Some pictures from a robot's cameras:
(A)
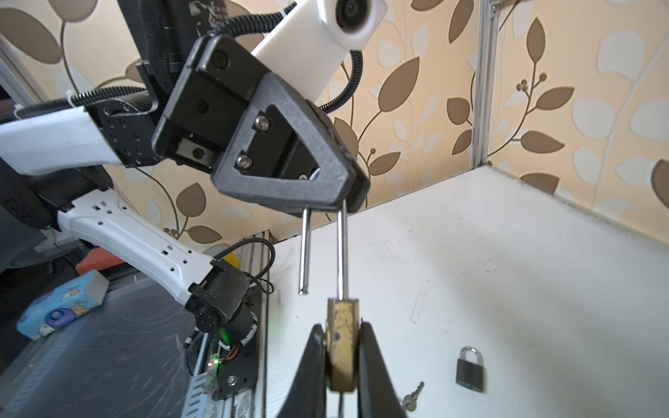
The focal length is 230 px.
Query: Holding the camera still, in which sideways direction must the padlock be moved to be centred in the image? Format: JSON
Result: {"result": "left"}
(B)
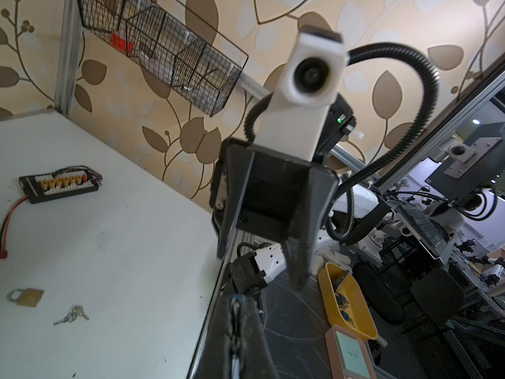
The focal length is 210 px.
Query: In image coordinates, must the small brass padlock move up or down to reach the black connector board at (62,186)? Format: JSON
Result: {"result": "up"}
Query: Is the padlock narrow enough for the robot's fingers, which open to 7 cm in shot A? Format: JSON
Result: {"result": true}
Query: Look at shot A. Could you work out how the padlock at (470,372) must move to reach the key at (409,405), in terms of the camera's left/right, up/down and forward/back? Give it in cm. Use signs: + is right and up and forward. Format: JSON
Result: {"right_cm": -8.4, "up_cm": -3.7, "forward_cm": -0.7}
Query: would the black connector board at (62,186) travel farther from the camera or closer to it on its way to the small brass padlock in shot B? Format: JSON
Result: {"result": "closer"}
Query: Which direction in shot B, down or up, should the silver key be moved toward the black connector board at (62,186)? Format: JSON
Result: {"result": "up"}
